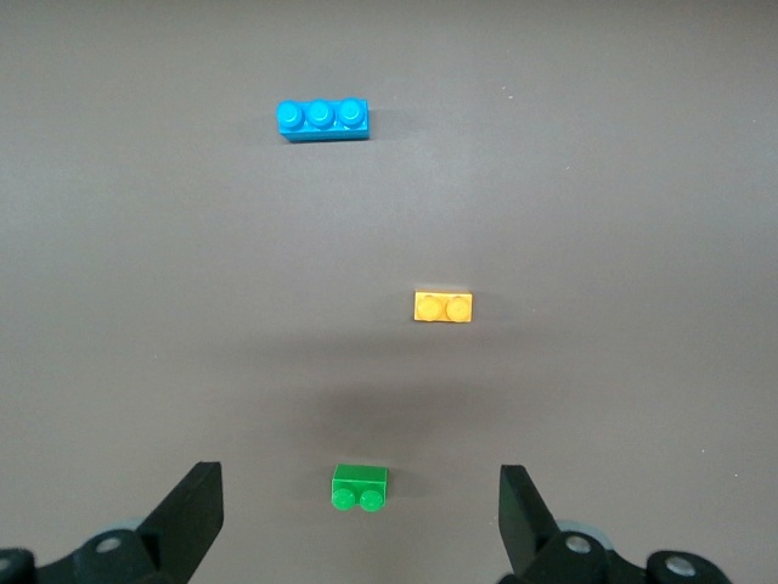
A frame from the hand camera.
Input: The arm must reach the blue three-stud brick at (314, 121), starting from the yellow block at (433, 307); which direction across the image is that, right or left?
[A] left [B] right
Output: [A] left
Input: If this image had been mistakenly mirrored left-to-right, on which side of the blue three-stud brick at (314, 121) would the yellow block at (433, 307) appear, left or right?
[A] left [B] right
Output: [A] left
